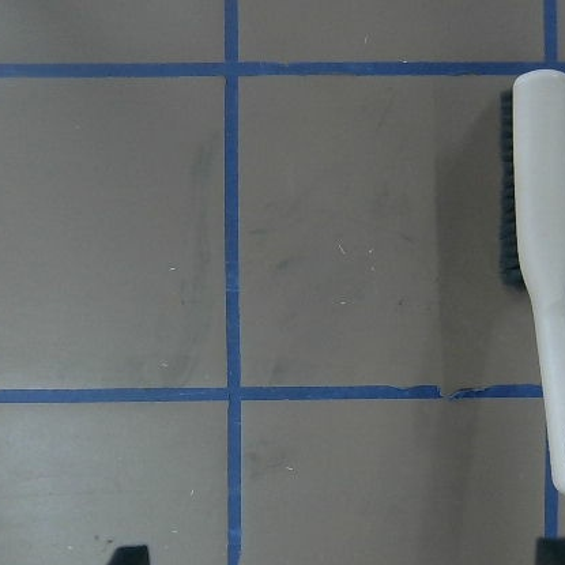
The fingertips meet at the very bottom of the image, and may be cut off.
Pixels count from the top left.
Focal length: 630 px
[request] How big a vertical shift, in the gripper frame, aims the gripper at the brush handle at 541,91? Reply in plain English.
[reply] Shift 18.4 centimeters up to line up.
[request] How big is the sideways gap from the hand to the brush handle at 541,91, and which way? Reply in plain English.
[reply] For the brush handle at 541,91: 14.7 centimeters to the right.
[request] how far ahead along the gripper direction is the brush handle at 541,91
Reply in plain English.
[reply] The brush handle at 541,91 is 27.1 centimeters ahead.
